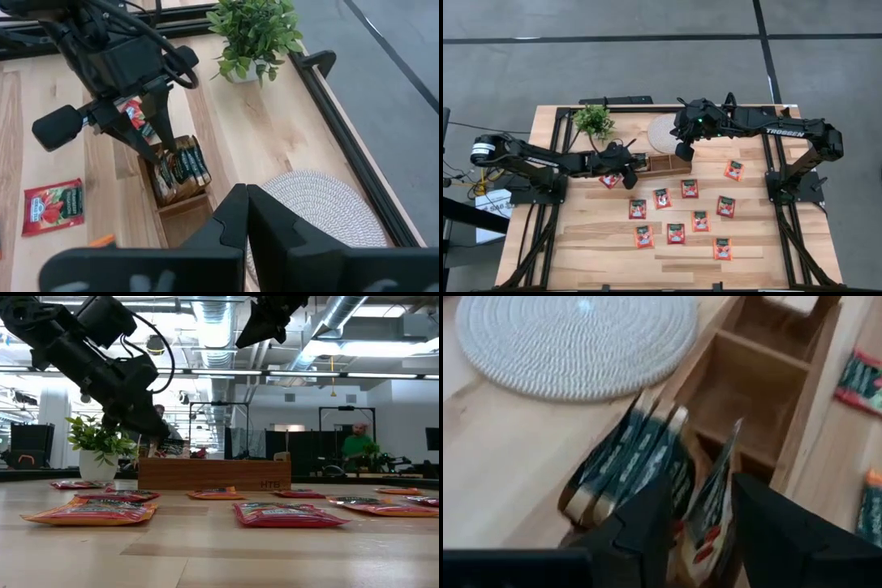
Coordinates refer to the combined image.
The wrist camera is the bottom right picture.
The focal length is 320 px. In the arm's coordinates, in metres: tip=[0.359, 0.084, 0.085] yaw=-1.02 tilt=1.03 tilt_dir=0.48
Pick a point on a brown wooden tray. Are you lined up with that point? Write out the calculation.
Brown wooden tray: at (791, 380)
Going straight down, the gripper lands at: (693, 516)
Gap right in the picture ≈ 0.071 m
Gap up in the picture ≈ 0.103 m
Picture right, in the arm's axes = (cos(yaw), sin(yaw)) = (cos(-1.02), sin(-1.02)) = (0.523, -0.852)
Picture up, in the arm's axes = (-sin(yaw), cos(yaw)) = (0.852, 0.523)
Move = gap right × picture right + gap up × picture up = 0.071 × (0.523, -0.852) + 0.103 × (0.852, 0.523) = (0.125, -0.007) m
Goal = tip + move = (0.359, 0.084) + (0.125, -0.007) = (0.484, 0.077) m
Length of the move = √(0.125² + (-0.007)²) = 0.125 m
Lined up (within 0.02 m)? 0.125 ≥ 0.02, so no
